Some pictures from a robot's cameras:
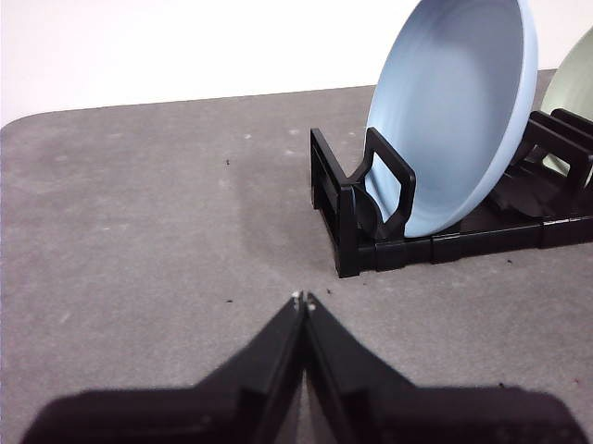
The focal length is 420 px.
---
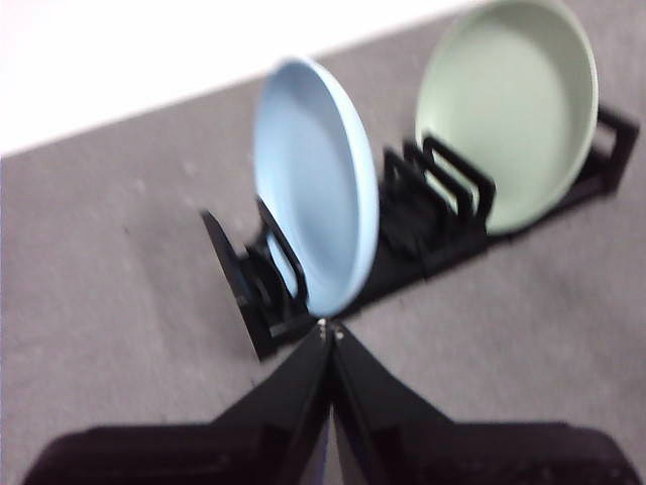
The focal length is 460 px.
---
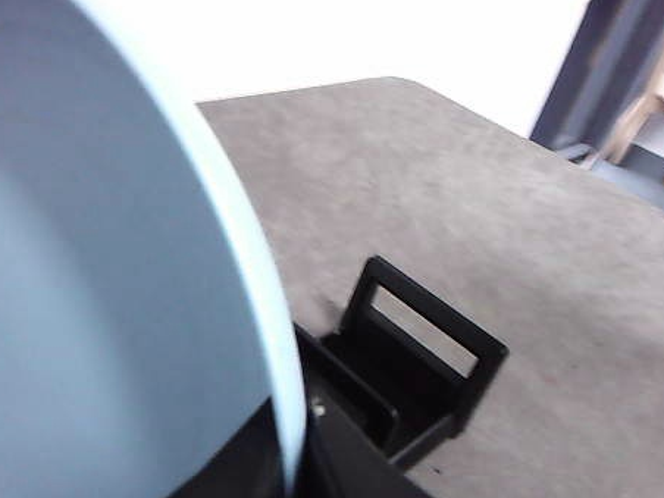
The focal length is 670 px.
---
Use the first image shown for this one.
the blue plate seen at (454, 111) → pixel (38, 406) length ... 34 cm
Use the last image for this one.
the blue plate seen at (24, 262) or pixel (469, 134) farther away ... pixel (469, 134)
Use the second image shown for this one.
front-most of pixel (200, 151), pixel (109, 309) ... pixel (109, 309)
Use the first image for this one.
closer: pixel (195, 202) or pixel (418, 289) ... pixel (418, 289)
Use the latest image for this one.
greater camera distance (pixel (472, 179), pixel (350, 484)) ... pixel (472, 179)
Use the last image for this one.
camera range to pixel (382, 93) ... 102 cm
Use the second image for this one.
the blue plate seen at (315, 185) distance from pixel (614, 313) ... 27 cm
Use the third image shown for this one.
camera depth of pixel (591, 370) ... 58 cm
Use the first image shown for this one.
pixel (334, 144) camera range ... 54 cm
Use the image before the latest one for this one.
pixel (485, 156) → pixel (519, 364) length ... 20 cm
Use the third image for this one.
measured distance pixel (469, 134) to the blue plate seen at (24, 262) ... 86 cm
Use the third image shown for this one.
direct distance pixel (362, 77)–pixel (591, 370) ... 63 cm
